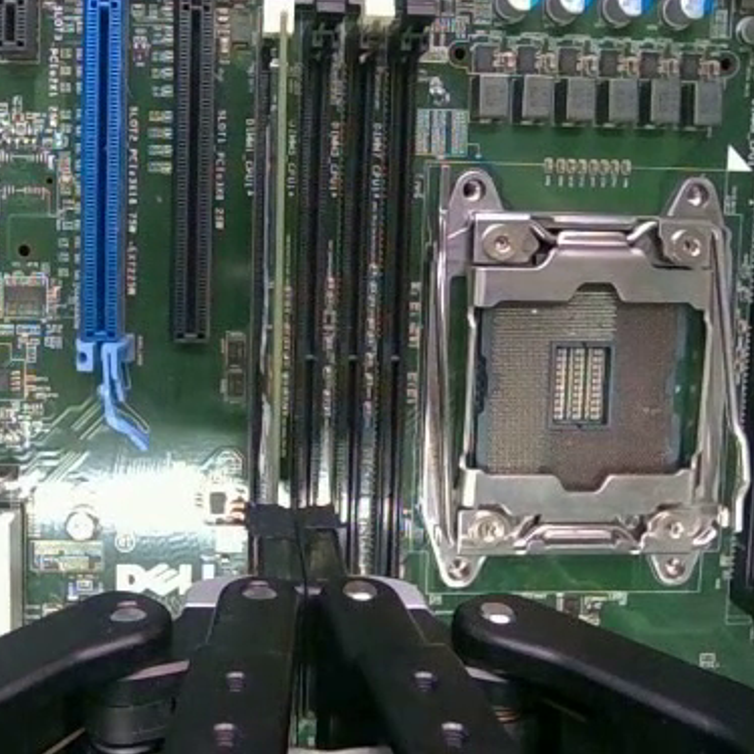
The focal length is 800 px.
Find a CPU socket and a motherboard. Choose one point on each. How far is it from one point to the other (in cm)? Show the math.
CPU socket: pixel (591, 438), depth ≈ 19.6 cm
Motherboard: pixel (121, 166), depth ≈ 18.5 cm
Difference across the image ≈ 13.2 cm
Depth difference = 19.6 - 18.5 = 1.1 cm
Straight-line distance = √(difference across the image² + depth difference²) = √(13.2² + 1.1²) = 13.2 cm
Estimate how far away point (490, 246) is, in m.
0.19
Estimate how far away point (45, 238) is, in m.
0.19
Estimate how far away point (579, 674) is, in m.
0.09
